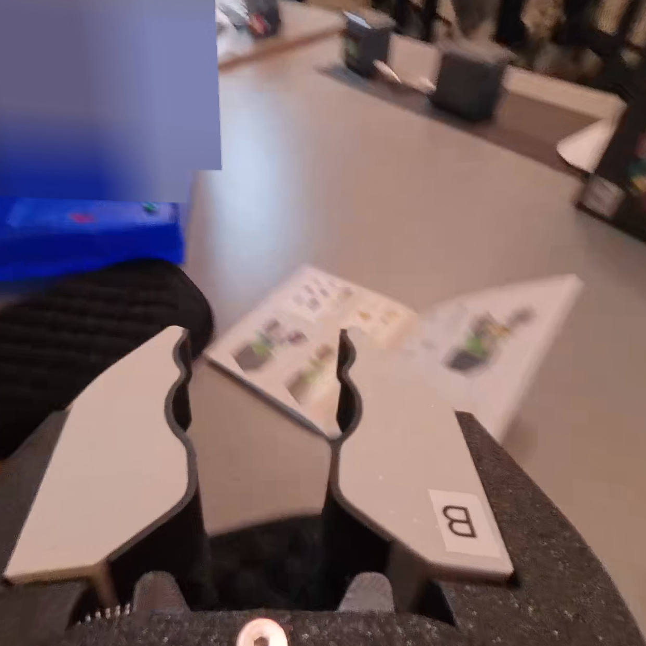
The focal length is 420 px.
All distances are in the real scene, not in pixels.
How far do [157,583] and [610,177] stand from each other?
17.07 inches

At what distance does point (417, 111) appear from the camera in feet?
1.831

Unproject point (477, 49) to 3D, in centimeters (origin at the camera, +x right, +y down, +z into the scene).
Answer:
(16.1, -29.3, 51.4)

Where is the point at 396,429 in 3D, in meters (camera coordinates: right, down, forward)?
(0.014, 0.023, 0.089)

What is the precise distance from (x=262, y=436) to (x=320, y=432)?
1.35 inches

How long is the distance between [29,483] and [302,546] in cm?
14.5

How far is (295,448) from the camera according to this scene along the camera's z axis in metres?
0.237

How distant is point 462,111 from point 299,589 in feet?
1.765

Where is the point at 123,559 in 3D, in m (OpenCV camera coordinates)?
(-0.031, 0.036, 0.057)

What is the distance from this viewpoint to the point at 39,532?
0.191 ft

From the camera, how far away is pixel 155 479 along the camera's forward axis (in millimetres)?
70

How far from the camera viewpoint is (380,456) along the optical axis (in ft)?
0.268

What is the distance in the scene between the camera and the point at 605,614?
0.195ft

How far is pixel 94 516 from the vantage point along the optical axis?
0.204 feet

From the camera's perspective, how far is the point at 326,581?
173 mm

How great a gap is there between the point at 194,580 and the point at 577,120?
594mm

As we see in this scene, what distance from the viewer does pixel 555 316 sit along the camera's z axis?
0.217 m
